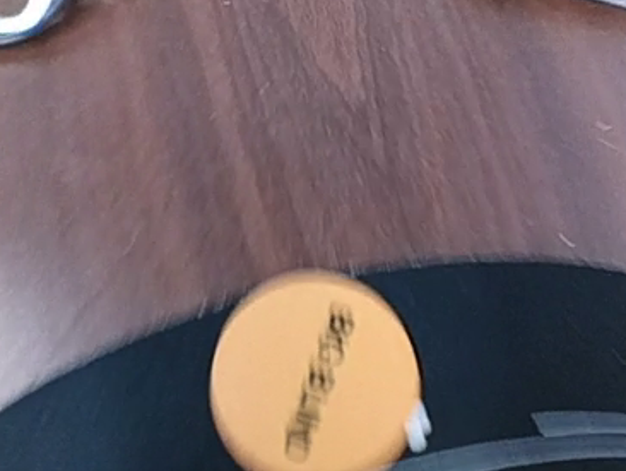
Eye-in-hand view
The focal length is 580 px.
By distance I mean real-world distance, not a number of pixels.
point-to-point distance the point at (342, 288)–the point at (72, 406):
7.1 centimetres
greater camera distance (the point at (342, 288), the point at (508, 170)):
the point at (508, 170)
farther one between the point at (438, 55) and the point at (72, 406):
the point at (438, 55)
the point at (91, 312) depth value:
13.4 centimetres
